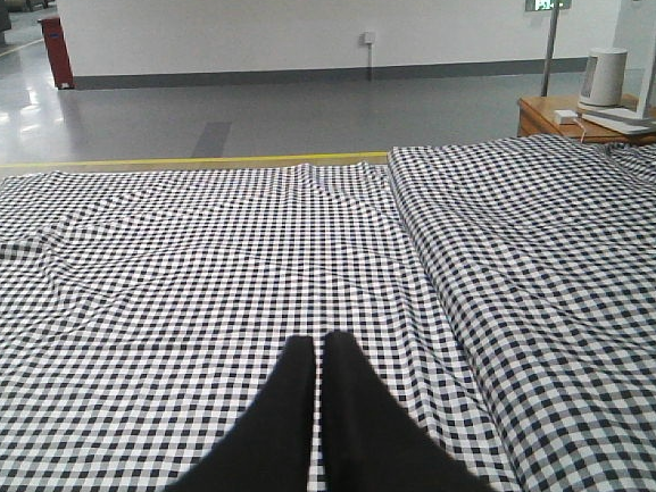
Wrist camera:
Input: Quick one: point (525, 144) or point (456, 194), which is farther out from the camera?
Output: Point (525, 144).
Input: Quick one: the bed seen at (197, 244) or point (371, 52), which is farther out from the camera?
Output: Point (371, 52).
Input: Quick one: point (174, 430) or point (152, 146), which is farther out from the camera?
Output: Point (152, 146).
Input: Quick one: point (265, 452) or point (157, 338), which is farther out from the camera?
Output: Point (157, 338).
Input: What is the Euclidean distance between the bed seen at (197, 244) and point (157, 338)?
Output: 30.5 cm.
